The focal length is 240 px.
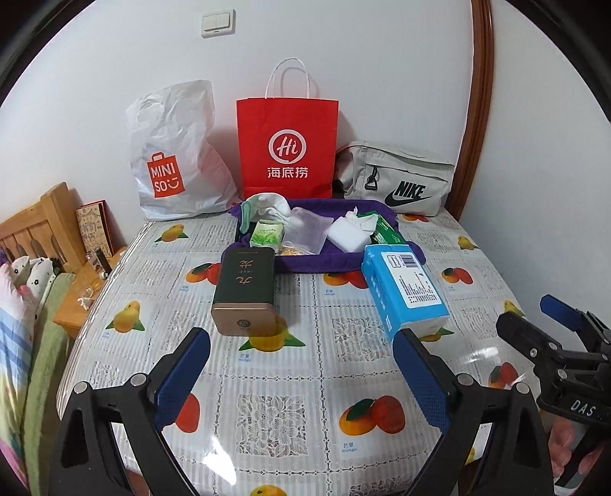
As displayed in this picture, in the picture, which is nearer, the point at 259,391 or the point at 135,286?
the point at 259,391

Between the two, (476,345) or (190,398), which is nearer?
(190,398)

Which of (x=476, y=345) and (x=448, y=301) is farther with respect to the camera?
(x=448, y=301)

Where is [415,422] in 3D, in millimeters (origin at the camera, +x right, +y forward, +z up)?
(143, 219, -197)

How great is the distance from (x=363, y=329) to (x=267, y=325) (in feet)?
0.462

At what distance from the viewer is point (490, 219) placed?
0.579m

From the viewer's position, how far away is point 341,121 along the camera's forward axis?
1.851ft

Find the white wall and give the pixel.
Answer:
(343, 45)

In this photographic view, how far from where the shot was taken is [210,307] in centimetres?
34.3

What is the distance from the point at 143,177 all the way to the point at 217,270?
0.312 meters

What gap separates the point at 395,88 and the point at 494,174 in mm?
418

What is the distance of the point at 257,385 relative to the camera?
25.8cm

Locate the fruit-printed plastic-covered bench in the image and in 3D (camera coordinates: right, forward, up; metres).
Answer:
[306, 382], at (0.006, 0.266, -0.146)

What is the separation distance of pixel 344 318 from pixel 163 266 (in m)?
0.349

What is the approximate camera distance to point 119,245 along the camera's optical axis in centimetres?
73.6

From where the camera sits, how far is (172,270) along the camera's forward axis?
0.396 meters

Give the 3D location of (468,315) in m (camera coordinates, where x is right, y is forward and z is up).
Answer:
(0.308, 0.345, -0.093)

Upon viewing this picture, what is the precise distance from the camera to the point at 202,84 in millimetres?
340

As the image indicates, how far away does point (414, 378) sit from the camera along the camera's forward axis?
0.083m
